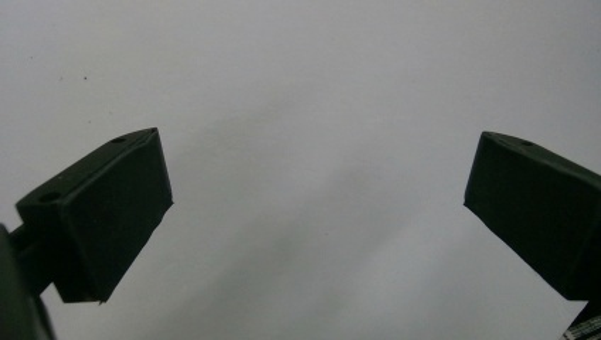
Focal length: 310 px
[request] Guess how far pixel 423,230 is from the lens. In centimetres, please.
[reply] 16
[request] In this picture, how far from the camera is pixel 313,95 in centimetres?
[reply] 20
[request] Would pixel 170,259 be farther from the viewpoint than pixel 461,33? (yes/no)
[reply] no
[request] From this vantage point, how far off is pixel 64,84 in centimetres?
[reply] 20
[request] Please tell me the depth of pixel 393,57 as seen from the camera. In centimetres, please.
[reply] 22
